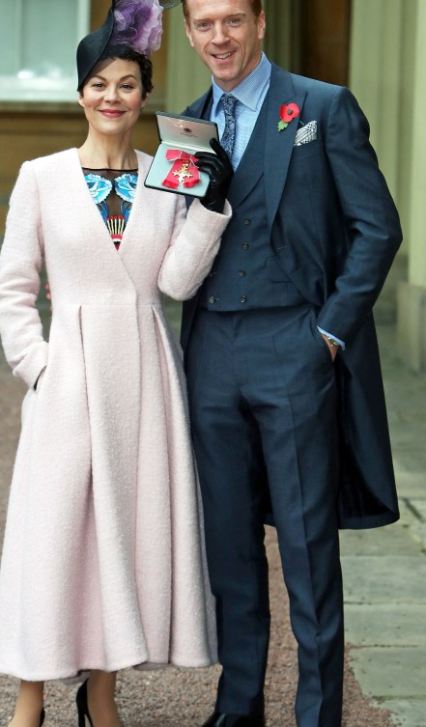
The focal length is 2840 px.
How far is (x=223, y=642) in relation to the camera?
717 centimetres

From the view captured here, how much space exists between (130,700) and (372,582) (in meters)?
2.24

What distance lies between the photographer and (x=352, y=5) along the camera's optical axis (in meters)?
22.9

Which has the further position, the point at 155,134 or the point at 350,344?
the point at 155,134

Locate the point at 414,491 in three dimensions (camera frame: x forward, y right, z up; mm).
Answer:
(12311, 876, -558)

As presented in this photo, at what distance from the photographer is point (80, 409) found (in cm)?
676

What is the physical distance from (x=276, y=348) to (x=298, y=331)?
2.6 inches

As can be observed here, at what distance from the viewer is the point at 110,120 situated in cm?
670

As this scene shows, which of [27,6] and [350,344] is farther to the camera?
[27,6]

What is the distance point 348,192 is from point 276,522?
2.83 ft

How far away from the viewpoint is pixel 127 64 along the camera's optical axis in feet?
22.0

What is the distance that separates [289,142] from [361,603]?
326 cm

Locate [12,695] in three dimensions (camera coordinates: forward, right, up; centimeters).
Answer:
(797, -57, -94)

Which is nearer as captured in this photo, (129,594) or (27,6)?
(129,594)

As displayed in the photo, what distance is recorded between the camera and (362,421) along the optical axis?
22.5ft

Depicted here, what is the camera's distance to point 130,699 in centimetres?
795

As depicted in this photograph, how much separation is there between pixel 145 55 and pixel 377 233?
73cm

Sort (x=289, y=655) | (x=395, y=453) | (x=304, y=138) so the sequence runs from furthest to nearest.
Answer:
(x=395, y=453)
(x=289, y=655)
(x=304, y=138)

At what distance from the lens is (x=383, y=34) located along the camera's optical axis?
813 inches

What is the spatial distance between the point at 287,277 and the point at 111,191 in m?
0.50

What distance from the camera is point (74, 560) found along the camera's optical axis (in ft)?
22.1

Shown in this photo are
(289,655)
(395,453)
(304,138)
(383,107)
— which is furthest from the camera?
(383,107)

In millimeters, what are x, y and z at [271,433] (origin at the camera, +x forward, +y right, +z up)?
(6761, 140, -168)
